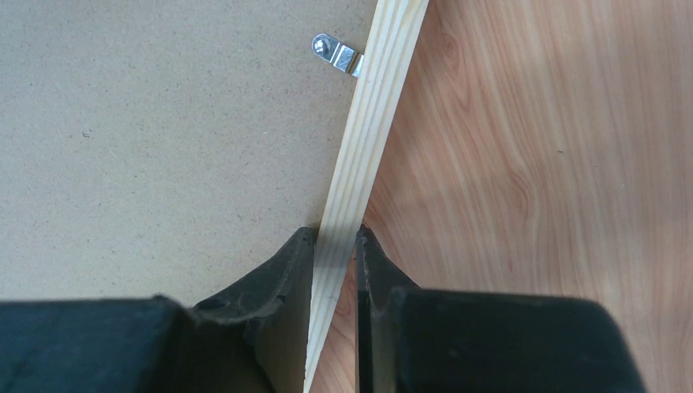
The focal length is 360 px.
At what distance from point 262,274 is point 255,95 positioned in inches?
2.79

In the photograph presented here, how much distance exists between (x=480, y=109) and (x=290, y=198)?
0.080 meters

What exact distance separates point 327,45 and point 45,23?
0.374 feet

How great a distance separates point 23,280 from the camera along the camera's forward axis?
0.193 meters

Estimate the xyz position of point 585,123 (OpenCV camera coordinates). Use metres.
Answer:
(0.083, -0.025, 0.123)

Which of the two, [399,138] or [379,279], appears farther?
[399,138]

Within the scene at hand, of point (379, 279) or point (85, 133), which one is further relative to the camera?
point (85, 133)

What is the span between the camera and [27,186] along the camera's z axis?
0.167 m

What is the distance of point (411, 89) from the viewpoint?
0.423 ft

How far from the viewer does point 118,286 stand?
18.4 cm

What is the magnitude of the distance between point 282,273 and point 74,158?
0.129 meters

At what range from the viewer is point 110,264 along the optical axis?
7.06 inches

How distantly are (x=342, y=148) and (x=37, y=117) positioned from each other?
0.448 ft

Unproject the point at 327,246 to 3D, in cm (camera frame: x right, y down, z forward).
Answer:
(-0.7, 2.0, 14.1)

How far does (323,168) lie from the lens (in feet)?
0.461

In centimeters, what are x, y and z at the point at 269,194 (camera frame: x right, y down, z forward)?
(-3.2, -0.1, 14.9)

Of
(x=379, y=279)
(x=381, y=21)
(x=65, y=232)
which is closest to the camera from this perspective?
(x=379, y=279)

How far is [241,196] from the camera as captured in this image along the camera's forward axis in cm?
15.1

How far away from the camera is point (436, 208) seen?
0.145 meters

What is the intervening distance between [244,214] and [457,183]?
9.0 centimetres

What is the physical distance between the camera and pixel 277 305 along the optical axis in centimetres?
7.1

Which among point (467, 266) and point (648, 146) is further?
point (467, 266)

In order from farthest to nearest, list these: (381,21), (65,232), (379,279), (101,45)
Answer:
1. (65,232)
2. (101,45)
3. (381,21)
4. (379,279)
